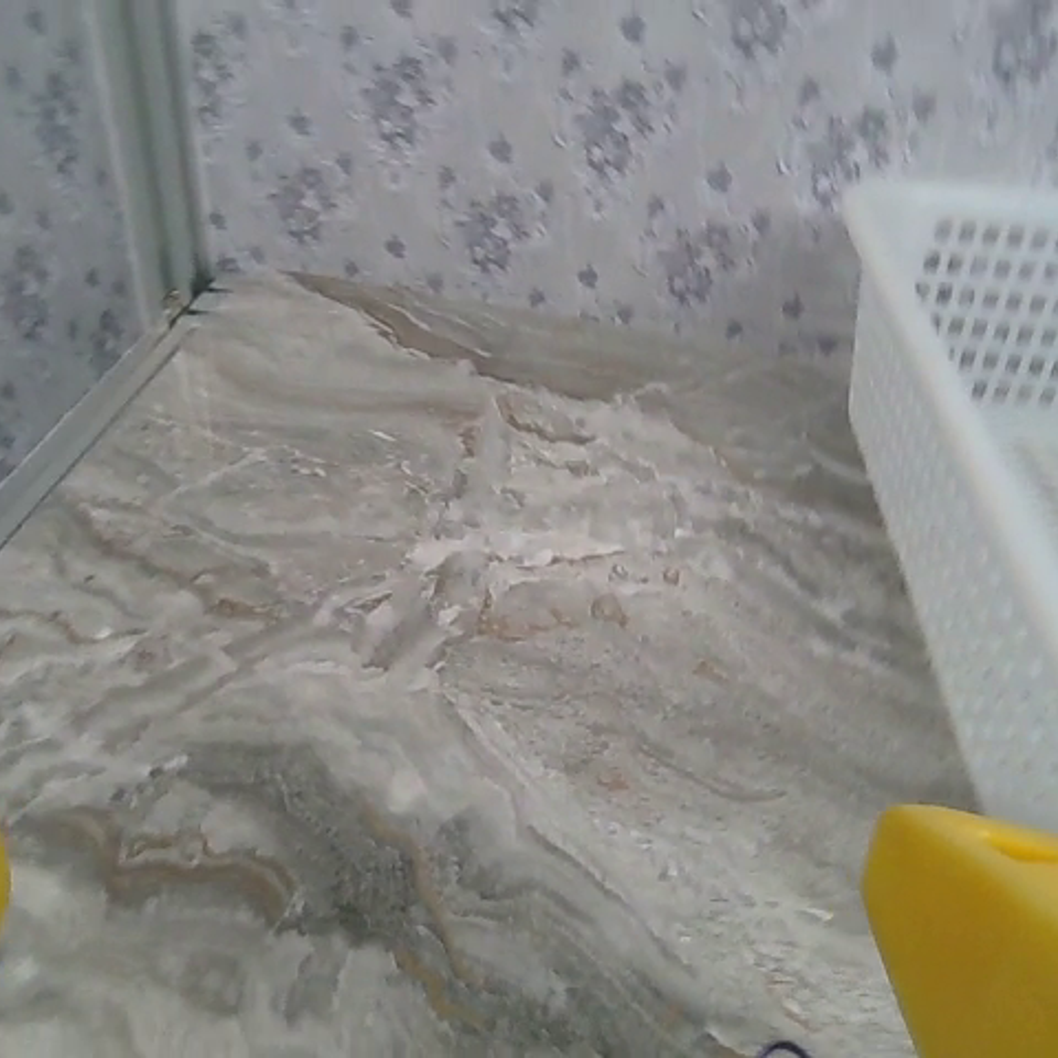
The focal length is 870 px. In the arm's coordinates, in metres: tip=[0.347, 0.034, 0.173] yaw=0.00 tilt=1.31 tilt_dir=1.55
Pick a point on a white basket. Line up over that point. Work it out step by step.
White basket: pixel (986, 325)
Spot straight below the gripper: below the picture
Gap right in the picture ≈ 0.267 m
Gap up in the picture ≈ 0.323 m
Picture right, in the arm's axes = (cos(yaw), sin(yaw)) = (cos(0.00), sin(0.00)) = (1.000, 0.000)
Picture up, in the arm's axes = (-sin(yaw), cos(yaw)) = (0.000, 1.000)
Move = gap right × picture right + gap up × picture up = 0.267 × (1.000, 0.000) + 0.323 × (0.000, 1.000) = (0.267, 0.323) m
New position = tip + move = (0.347, 0.034) + (0.267, 0.323) = (0.614, 0.357) m
Length of the move = √(0.267² + 0.323²) = 0.419 m
Lined up already (within 0.02 m)? 0.419 ≥ 0.02, so no
